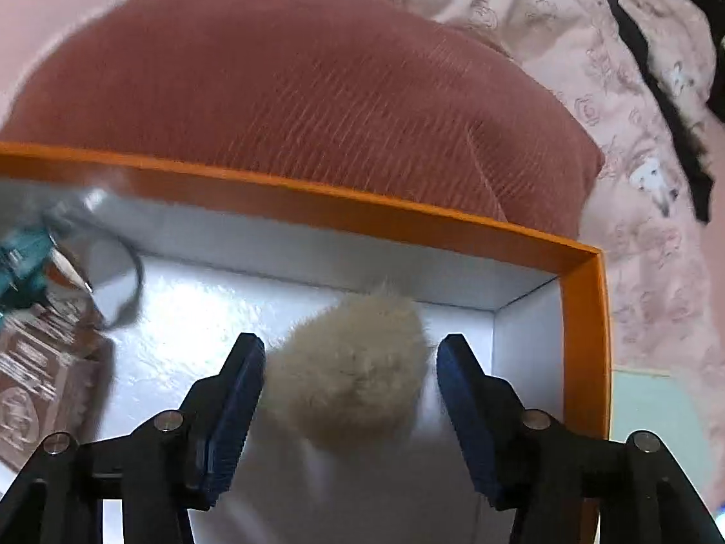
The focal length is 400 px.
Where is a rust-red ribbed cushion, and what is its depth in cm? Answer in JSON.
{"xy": [251, 70], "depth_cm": 13.2}
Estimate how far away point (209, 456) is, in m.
0.068
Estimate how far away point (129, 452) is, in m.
0.063
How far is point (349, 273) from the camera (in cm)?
12.5
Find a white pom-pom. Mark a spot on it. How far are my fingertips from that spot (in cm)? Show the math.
Where the fingertips would meet: pixel (349, 352), depth ≈ 12.9 cm
White pom-pom: pixel (344, 379), depth ≈ 12.5 cm
Forward = object depth - fingertip depth = 12.5 - 12.9 = -0.4 cm
Right of the fingertips ≈ -0.2 cm
Down from the fingertips ≈ 0.8 cm
Total distance = sqrt(forward^2 + right^2 + down^2) = sqrt((-0.4)^2 + (-0.2)^2 + 0.8^2) = 0.9 cm
